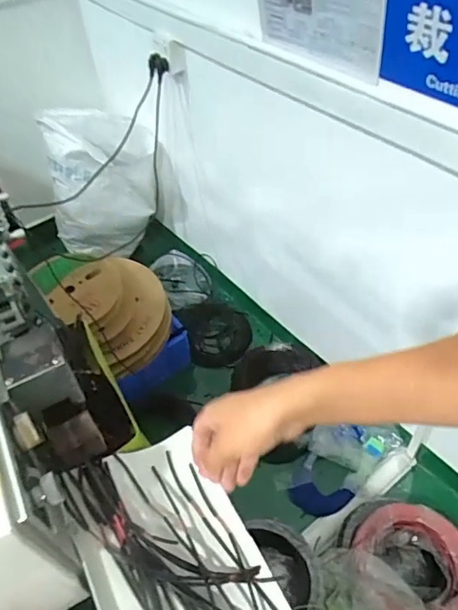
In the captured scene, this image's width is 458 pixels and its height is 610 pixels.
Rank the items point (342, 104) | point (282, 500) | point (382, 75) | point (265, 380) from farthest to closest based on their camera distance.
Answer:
point (265, 380) > point (282, 500) > point (342, 104) > point (382, 75)

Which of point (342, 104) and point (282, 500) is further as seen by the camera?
point (282, 500)

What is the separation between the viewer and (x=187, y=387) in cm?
175.2

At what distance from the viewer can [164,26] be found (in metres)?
1.27

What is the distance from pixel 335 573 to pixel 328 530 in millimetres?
149

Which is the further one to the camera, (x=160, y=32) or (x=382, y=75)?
(x=160, y=32)

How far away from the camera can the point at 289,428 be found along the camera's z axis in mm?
435

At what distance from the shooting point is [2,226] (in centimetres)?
87.4

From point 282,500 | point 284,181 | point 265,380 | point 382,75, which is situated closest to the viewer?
point 382,75

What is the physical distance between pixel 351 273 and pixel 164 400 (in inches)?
27.53

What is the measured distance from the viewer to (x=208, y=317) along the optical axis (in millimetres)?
1778

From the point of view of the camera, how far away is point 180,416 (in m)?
1.54

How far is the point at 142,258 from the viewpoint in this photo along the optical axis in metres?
2.19

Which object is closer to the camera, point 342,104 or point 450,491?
point 342,104

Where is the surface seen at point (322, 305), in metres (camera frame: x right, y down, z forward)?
(0.272, 0.003, 1.410)

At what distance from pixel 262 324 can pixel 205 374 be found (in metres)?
0.27

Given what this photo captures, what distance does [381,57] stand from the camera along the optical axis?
81.0cm

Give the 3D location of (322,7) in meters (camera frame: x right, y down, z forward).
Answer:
(0.161, -0.514, 0.839)

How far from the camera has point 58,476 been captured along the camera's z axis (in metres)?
0.57

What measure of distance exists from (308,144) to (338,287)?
0.41 m

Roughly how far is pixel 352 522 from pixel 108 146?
56.24 inches

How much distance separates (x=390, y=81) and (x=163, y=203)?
1.18m

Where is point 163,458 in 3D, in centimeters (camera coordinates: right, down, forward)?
(-8.6, 20.1, 63.6)
